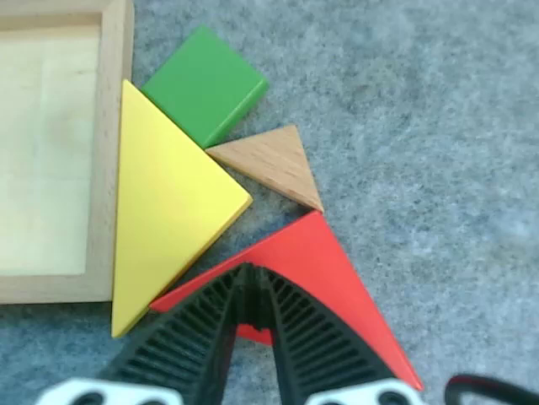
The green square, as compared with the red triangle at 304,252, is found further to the left in the image.
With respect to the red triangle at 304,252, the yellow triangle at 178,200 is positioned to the left in the frame.
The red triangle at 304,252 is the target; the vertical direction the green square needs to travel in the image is down.
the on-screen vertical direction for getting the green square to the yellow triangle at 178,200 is down
